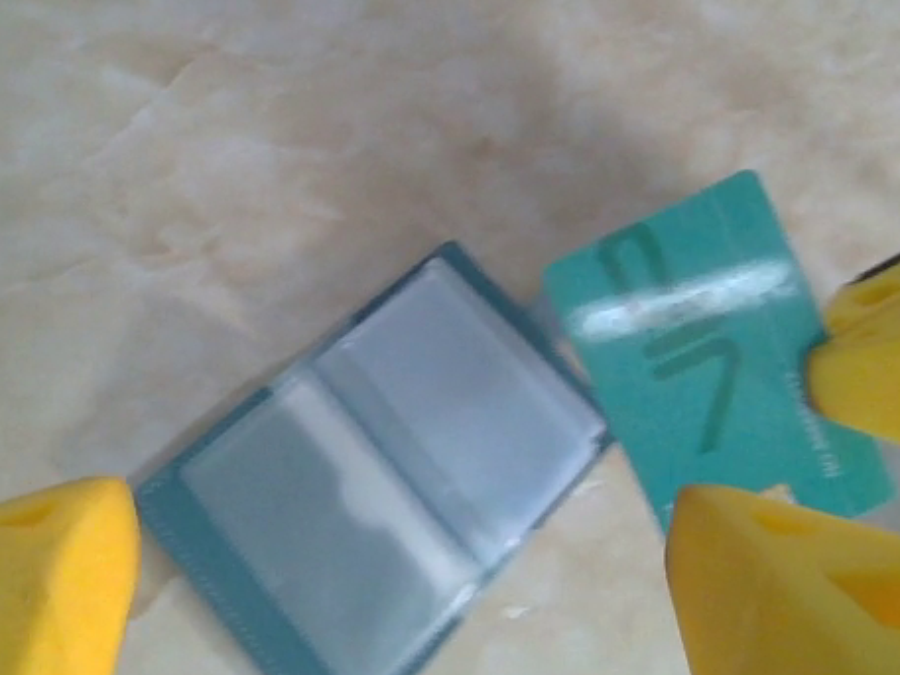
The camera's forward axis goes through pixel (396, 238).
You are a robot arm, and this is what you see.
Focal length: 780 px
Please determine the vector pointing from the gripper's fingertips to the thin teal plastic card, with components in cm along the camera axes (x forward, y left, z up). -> 8.2, -7.0, 0.8
